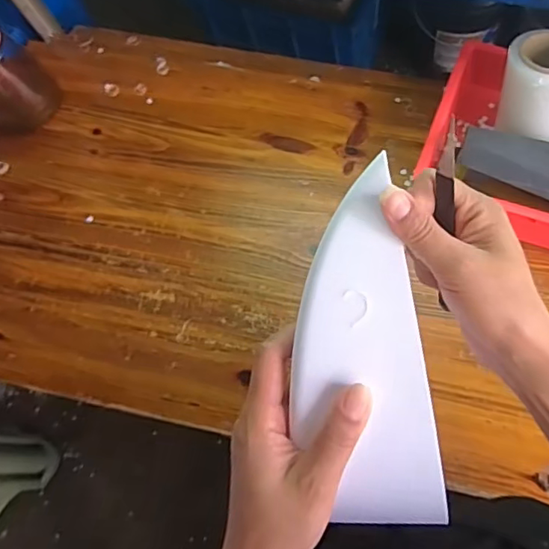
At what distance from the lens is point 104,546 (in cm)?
147.5

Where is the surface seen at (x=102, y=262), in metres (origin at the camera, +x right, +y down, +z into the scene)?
(-0.231, -0.026, 0.860)

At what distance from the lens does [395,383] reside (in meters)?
0.31

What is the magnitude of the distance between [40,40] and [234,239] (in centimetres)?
54.4

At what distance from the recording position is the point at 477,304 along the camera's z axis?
0.29 metres

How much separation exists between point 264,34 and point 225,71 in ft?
2.47

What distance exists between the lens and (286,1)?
1.53 m

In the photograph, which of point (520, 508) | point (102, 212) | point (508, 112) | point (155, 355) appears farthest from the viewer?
point (102, 212)

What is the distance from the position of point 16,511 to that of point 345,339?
57.04 inches

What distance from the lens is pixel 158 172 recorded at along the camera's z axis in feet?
2.95

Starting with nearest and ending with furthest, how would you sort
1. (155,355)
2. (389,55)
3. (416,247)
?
1. (416,247)
2. (155,355)
3. (389,55)

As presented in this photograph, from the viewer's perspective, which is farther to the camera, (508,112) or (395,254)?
(508,112)

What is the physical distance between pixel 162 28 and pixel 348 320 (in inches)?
57.87

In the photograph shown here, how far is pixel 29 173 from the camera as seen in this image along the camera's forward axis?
94.9 centimetres

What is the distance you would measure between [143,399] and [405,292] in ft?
1.78

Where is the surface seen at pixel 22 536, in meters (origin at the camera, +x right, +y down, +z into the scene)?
(-0.548, 0.578, 1.514)

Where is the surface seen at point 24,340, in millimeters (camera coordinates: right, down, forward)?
(-319, 77, 845)

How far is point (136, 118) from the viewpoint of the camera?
946mm

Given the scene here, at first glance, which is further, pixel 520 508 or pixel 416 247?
pixel 520 508

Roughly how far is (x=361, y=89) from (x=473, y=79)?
180mm

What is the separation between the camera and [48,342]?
835 mm

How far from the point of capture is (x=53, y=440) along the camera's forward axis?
157.1 cm
